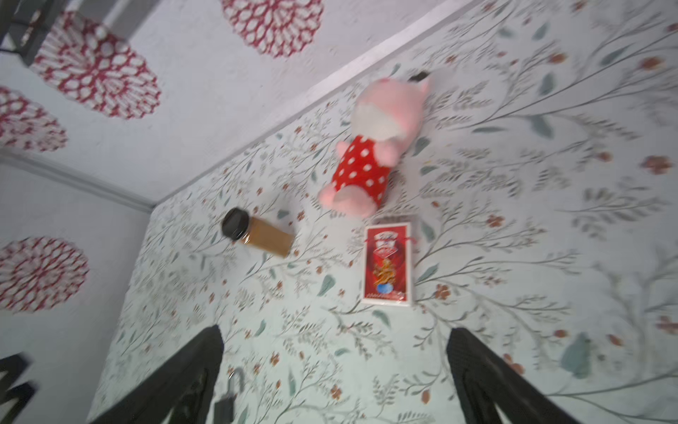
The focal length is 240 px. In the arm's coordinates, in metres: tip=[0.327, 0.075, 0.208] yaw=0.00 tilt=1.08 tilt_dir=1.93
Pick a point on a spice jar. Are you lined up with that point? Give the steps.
Spice jar: pixel (245, 228)
Where the gripper would land if lowered vertically: (439, 343)
Error right in the picture ≈ -0.203 m
Error up in the picture ≈ 0.130 m
Picture right, in the arm's axes = (cos(yaw), sin(yaw)) = (cos(0.00), sin(0.00)) = (1.000, 0.000)
Picture up, in the arm's axes = (-sin(yaw), cos(yaw)) = (0.000, 1.000)
Move = error right × picture right + error up × picture up = -0.203 × (1.000, 0.000) + 0.130 × (0.000, 1.000) = (-0.203, 0.130) m
New position = tip + move = (0.327, 0.075) + (-0.203, 0.130) = (0.124, 0.205) m
Length of the move = √((-0.203)² + 0.130²) = 0.241 m
Lined up (within 0.02 m)? 0.241 ≥ 0.02, so no
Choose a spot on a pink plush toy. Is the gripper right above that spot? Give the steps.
Pink plush toy: pixel (387, 117)
Where the gripper would land if lowered vertically: (439, 343)
Error right in the picture ≈ 0.003 m
Error up in the picture ≈ 0.222 m
Picture right, in the arm's axes = (cos(yaw), sin(yaw)) = (cos(0.00), sin(0.00)) = (1.000, 0.000)
Picture up, in the arm's axes = (-sin(yaw), cos(yaw)) = (0.000, 1.000)
Move = error right × picture right + error up × picture up = 0.003 × (1.000, 0.000) + 0.222 × (0.000, 1.000) = (0.003, 0.222) m
New position = tip + move = (0.327, 0.075) + (0.003, 0.222) = (0.330, 0.297) m
Length of the move = √(0.003² + 0.222²) = 0.222 m
Lined up (within 0.02 m)? 0.222 ≥ 0.02, so no
